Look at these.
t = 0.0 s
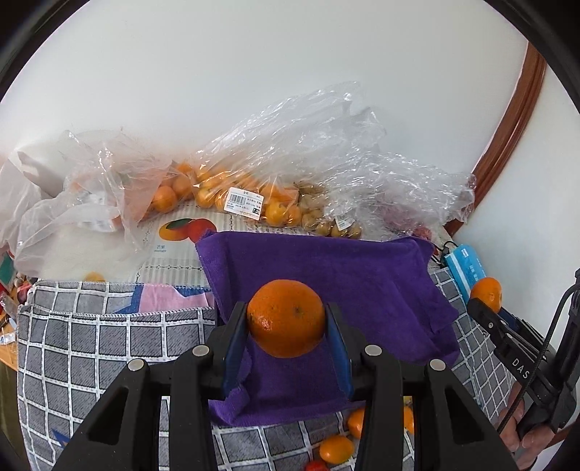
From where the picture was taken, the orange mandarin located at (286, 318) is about 9.8 centimeters away.
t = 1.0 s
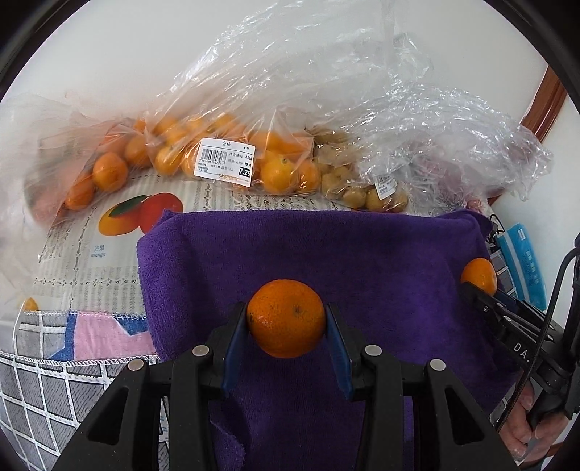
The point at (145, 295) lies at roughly 10.2 centimeters from the camera.
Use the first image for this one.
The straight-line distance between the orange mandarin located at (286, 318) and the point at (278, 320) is 0.4 centimeters.
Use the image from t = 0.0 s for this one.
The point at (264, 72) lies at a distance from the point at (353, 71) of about 14.6 centimeters.
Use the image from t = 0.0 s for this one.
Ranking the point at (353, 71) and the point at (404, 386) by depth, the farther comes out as the point at (353, 71).
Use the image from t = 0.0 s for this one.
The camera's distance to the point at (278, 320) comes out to 9.7 centimeters.
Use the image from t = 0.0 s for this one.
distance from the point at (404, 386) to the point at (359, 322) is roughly 21.7 centimeters
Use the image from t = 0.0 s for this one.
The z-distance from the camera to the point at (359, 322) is 26.6 centimeters.
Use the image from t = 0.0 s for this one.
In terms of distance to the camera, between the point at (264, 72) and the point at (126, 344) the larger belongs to the point at (264, 72).
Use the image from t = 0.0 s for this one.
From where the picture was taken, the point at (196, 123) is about 29.4 centimeters away.
